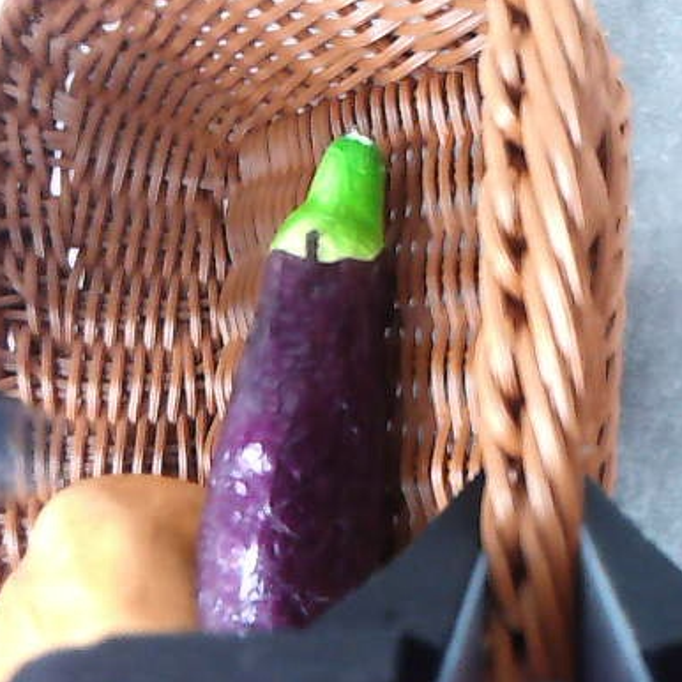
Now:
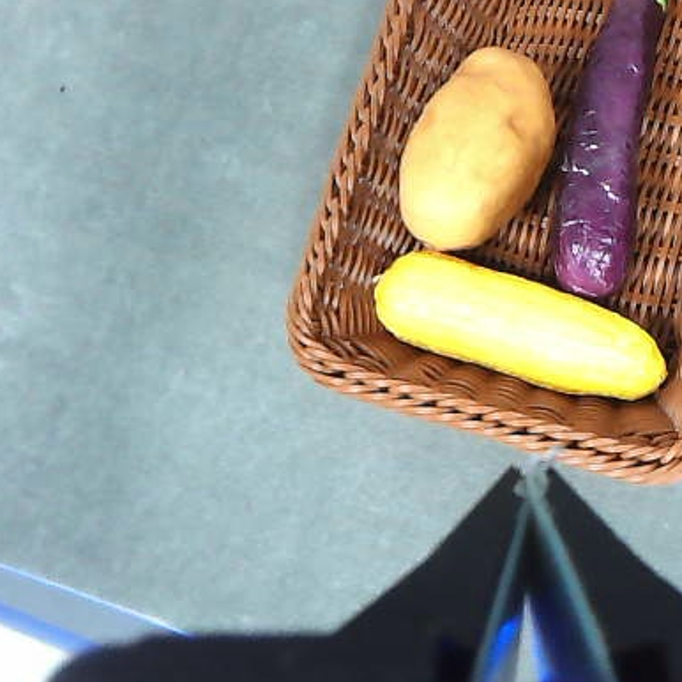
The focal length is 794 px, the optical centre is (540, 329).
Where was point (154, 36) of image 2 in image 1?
hidden
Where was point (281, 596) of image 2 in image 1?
out of view
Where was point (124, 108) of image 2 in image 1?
hidden
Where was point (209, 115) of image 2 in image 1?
hidden
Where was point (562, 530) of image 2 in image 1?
on the gripper
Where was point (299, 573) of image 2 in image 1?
out of view
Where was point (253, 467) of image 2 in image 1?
out of view
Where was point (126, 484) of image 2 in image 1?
out of view
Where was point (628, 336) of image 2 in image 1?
out of view
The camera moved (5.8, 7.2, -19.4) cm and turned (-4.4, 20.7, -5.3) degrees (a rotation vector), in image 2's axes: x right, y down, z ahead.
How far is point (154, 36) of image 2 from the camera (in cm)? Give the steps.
Match in image 1: hidden, so can't triangulate
Depth: about 44.6 cm
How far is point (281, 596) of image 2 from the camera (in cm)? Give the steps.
Match in image 1: out of view, so can't triangulate
Depth: about 38.3 cm
